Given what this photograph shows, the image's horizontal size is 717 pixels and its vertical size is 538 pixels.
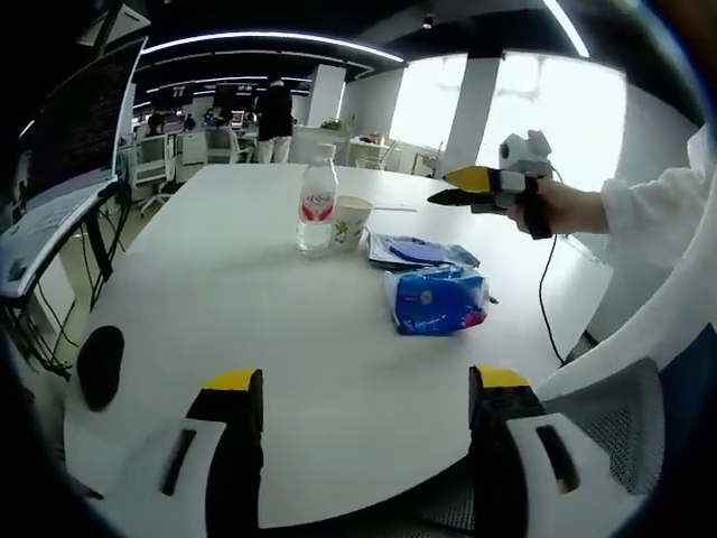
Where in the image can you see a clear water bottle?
(317, 203)

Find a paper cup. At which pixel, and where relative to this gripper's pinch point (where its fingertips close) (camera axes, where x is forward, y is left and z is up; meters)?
[352,221], offset (0.260, 0.019, 0.125)

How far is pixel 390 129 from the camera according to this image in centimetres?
414.4

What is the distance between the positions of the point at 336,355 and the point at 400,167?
156.46 inches

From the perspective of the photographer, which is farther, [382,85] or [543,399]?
[382,85]

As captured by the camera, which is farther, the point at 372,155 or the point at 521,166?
the point at 372,155

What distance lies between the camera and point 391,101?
3.97 m

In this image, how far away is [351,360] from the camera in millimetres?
232

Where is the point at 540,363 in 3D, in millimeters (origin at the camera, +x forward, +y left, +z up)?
(255, -257, -142)

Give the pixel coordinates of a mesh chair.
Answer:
(611, 426)

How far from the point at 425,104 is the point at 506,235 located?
3698mm

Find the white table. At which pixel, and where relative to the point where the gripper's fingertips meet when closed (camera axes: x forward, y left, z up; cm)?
(213, 280), offset (15.8, 21.1, 3.1)

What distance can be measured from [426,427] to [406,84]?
5.04 m

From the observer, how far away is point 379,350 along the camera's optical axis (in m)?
0.25

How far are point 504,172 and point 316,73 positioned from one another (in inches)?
244.32

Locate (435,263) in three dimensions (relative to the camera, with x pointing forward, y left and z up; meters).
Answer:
(0.411, -0.124, 0.006)

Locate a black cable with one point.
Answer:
(541, 303)

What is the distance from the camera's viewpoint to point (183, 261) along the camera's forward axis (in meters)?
0.30

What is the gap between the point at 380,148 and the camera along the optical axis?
3.33 meters

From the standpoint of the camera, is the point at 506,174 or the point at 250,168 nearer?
the point at 506,174

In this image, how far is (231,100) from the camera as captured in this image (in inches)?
88.70

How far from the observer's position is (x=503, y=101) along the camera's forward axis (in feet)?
6.61

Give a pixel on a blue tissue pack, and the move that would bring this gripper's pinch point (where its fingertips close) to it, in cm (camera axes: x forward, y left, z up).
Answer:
(437,299), offset (17.6, -9.7, 0.7)
